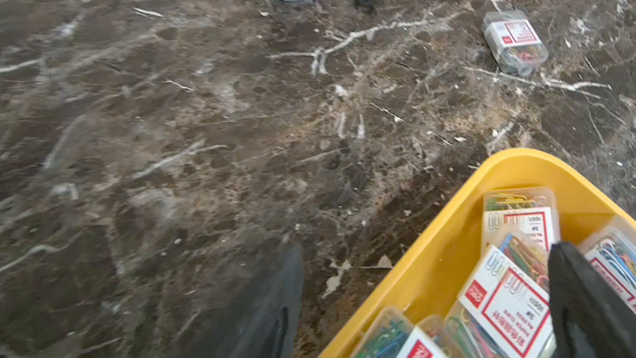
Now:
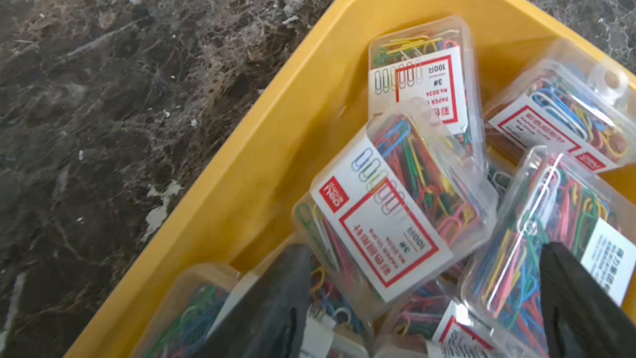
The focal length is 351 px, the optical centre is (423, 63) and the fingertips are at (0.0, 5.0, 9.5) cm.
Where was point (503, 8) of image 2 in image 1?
[579, 188]
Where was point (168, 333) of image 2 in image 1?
[369, 349]
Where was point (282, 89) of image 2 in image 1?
[446, 217]
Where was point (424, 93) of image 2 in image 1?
[525, 234]
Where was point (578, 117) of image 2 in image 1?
[632, 273]
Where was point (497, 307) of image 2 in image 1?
out of view
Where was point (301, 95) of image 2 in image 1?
[450, 222]
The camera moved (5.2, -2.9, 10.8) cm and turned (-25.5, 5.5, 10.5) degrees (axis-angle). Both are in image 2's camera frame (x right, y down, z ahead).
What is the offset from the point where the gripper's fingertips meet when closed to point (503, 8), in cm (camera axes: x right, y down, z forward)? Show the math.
In image 1: (579, 188)
Lens distortion: small
Without the rotation = (579, 188) rotated by (25.5, -5.5, -10.5) degrees = (540, 1)
Disparity in x = 540 − 503 = 37 px
Pixels from centre = 540 − 423 = 117 px
Depth = (focal length × move right − pixels from centre × move ahead) / disparity = (351 × 5.2 − 117 × 10.8) / 37 = (1825.2 − 1263.6) / 37 = 561.6 / 37 = 15.2 cm
Right of the camera = (x − centre x) × depth / focal length = (503 − 423) × 15.2 / 351 = 3.5 cm
Down from the camera = (y − centre y) × depth / focal length = (8 − 63) × 15.2 / 351 = -2.4 cm
Offset = (right, down, depth) − fingertips = (3.5, -2.4, 15.2) − (0.0, 5.0, 9.5) = (3.5, -7.4, 5.7) cm
If I closed now, would that point be between the fingertips? no
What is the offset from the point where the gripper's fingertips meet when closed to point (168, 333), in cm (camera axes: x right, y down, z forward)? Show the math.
In image 1: (369, 349)
Lens distortion: small
Without the rotation = (369, 349) rotated by (25.5, -5.5, -10.5) degrees = (379, 157)
Disparity in x = 379 − 168 = 211 px
Pixels from centre = 379 − 423 = -44 px
Depth = (focal length × move right − pixels from centre × move ahead) / disparity = (351 × 5.2 − (-44) × 10.8) / 211 = (1825.2 − (-475.2)) / 211 = 2300.4 / 211 = 10.9 cm
Right of the camera ≈ -7.9 cm
Down from the camera ≈ 7.9 cm
Offset = (right, down, depth) − fingertips = (-7.9, 7.9, 10.9) − (0.0, 5.0, 9.5) = (-7.9, 2.9, 1.4) cm
If I closed now, would that point be between the fingertips? no
